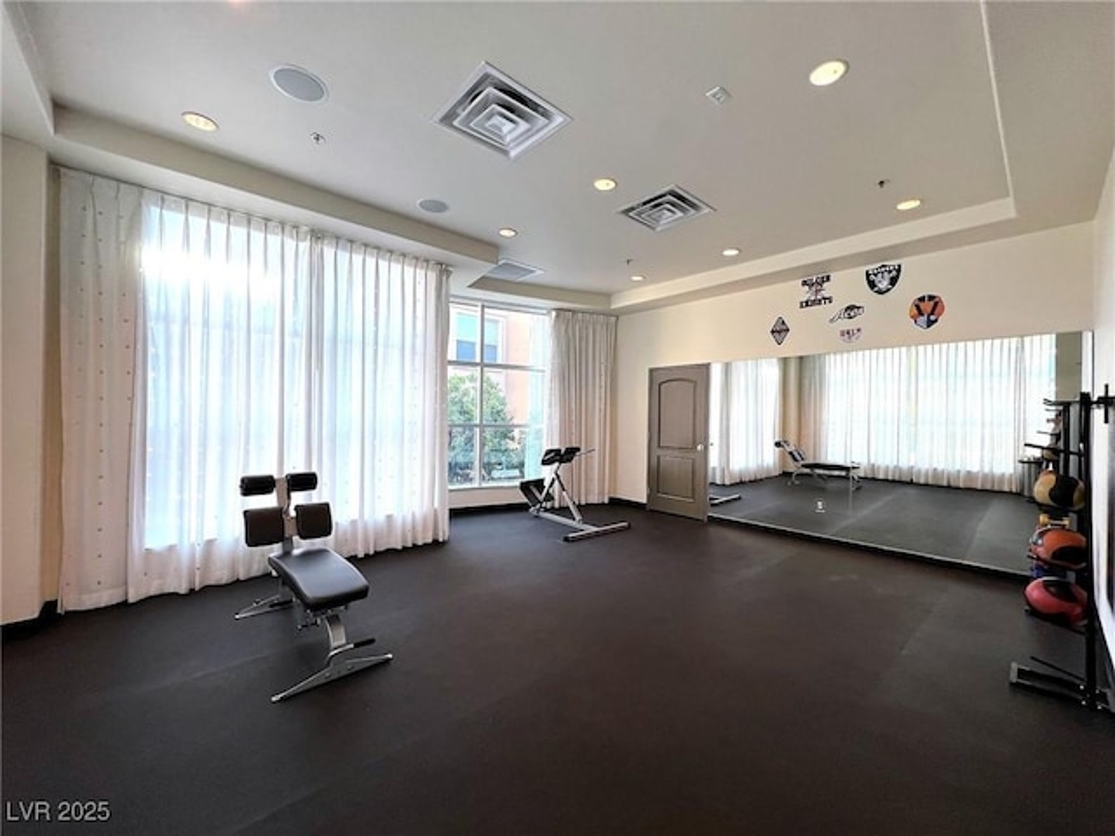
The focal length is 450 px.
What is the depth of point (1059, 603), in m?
2.678
